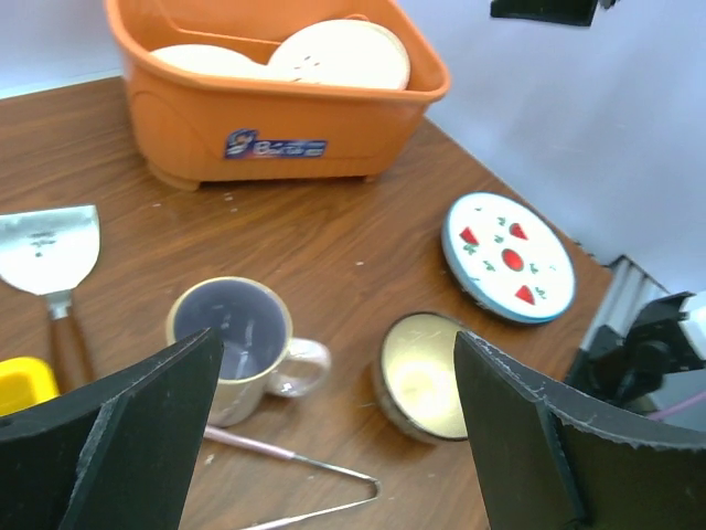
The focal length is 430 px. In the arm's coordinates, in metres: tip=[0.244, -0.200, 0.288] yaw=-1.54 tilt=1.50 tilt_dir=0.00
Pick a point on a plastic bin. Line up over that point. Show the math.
Plastic bin: at (188, 115)
Going straight down, the gripper lands at: (242, 491)
Offset right in the picture: about -0.113 m
Offset up in the picture: about 0.300 m
Picture right, in the arm's axes = (cos(yaw), sin(yaw)) = (cos(-1.54), sin(-1.54)) = (0.031, -1.000)
Picture up, in the arm's axes = (-sin(yaw), cos(yaw)) = (1.000, 0.031)
Move = offset right * picture right + offset up * picture up = -0.113 * (0.031, -1.000) + 0.300 * (1.000, 0.031) = (0.296, 0.122) m
Target = tip + move = (0.244, -0.200) + (0.296, 0.122) = (0.540, -0.078) m
Length of the move = sqrt(0.296^2 + 0.122^2) = 0.320 m
Lined up to begin with (within 0.02 m)? 0.320 >= 0.02, so no
